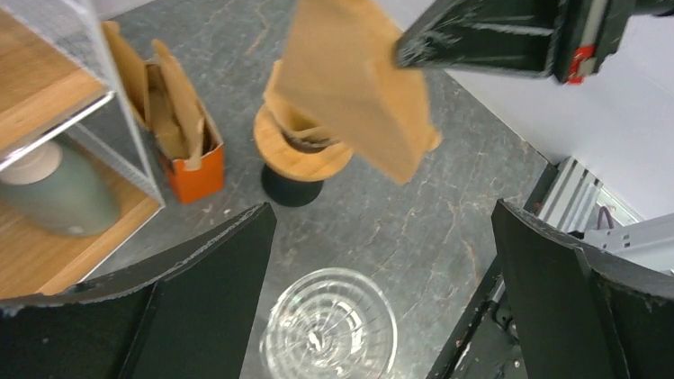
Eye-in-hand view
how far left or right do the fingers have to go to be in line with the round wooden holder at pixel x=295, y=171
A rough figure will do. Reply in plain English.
Probably 10 cm left.

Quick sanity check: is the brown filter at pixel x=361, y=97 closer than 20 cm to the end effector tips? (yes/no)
yes

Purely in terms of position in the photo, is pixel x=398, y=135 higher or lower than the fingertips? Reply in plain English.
Pixel x=398, y=135 is higher in the photo.

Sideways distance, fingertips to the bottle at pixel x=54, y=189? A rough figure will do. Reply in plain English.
30 cm left to line up with the bottle at pixel x=54, y=189.

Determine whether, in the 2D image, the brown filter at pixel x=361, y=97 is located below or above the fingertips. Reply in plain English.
The brown filter at pixel x=361, y=97 appears above the fingertips in the 2D image.

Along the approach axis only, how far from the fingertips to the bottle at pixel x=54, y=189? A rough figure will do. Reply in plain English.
Still 12 cm.

